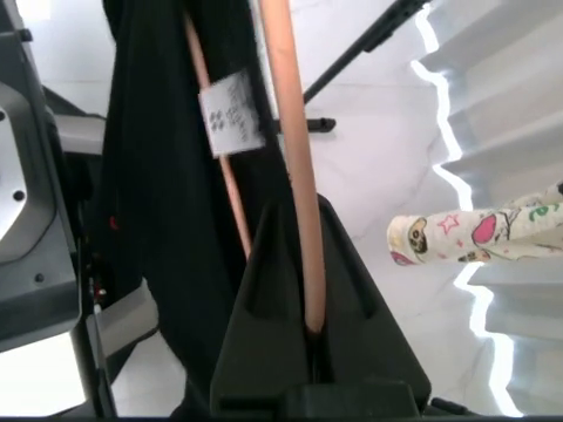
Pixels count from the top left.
Please determine how far apart the spot at (x=500, y=52) and the spot at (x=36, y=199) are. [metres] Digits only.
Answer:
1.390
Where along the depth axis is the spot at (x=131, y=342), counting from the camera (metres)? Digits only.
Answer:
0.719
Work out how far the spot at (x=545, y=301) is from the camera's viewpoint. [metres] Digits only.
Answer:
1.184
How far are the spot at (x=528, y=135) and the spot at (x=483, y=292) from each other (metres)? Digits only.
Answer:
0.543
